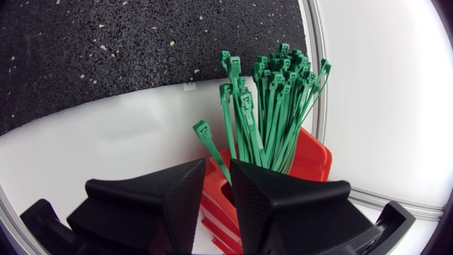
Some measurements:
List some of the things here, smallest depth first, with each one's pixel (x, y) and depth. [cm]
1. green cable tie: [202, 129]; 9.2 cm
2. green cable tie: [233, 63]; 9.9 cm
3. green cable tie: [226, 89]; 10.4 cm
4. green cable tie: [245, 99]; 10.8 cm
5. green cable tie: [284, 65]; 11.7 cm
6. green cable tie: [257, 69]; 11.7 cm
7. green cable tie: [263, 83]; 11.9 cm
8. green cable tie: [294, 53]; 11.9 cm
9. green cable tie: [263, 59]; 12.2 cm
10. green cable tie: [224, 55]; 12.7 cm
11. green cable tie: [284, 49]; 12.9 cm
12. green cable tie: [281, 126]; 13.9 cm
13. green cable tie: [270, 146]; 14.0 cm
14. red plastic bin: [312, 161]; 18.1 cm

